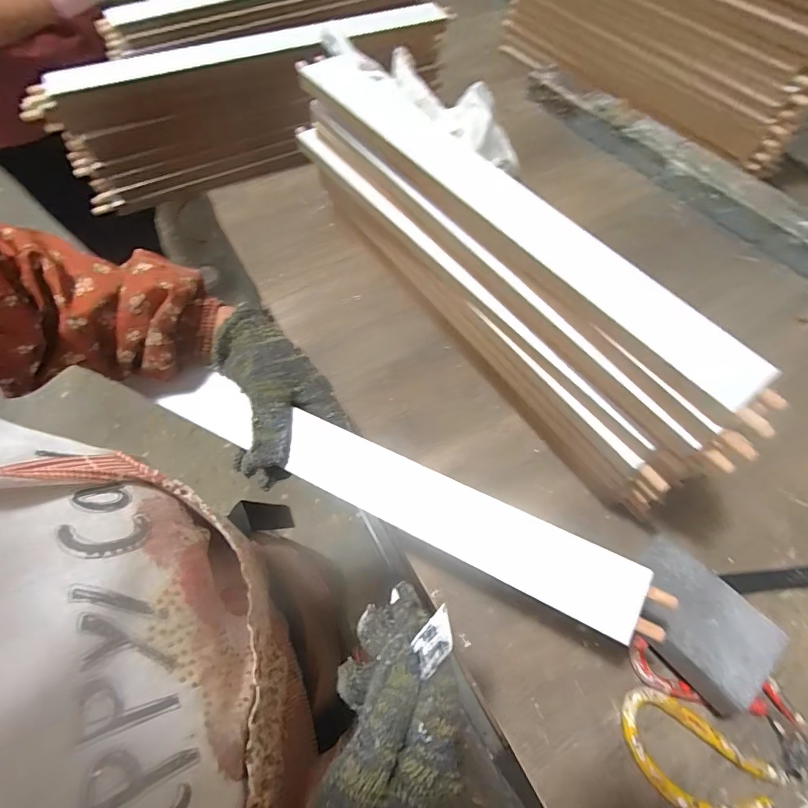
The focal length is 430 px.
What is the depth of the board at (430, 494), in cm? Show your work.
Edge pixels: (134, 381), (661, 643)
Real size ≈ 42.3 cm
Size in the image = √((661 - 134)² + (643 - 381)²) = 589 px
Distance = focal length × real size / size in the image = 430 × 42.3 / 589 = 30.9 cm
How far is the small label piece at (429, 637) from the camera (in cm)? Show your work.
Edge pixels: (443, 603), (421, 679)
Real size ≈ 4.0 cm
Size in the image = √((443 - 421)² + (679 - 603)²) = 79 px
Distance = focal length × real size / size in the image = 430 × 4.0 / 79 = 21.8 cm
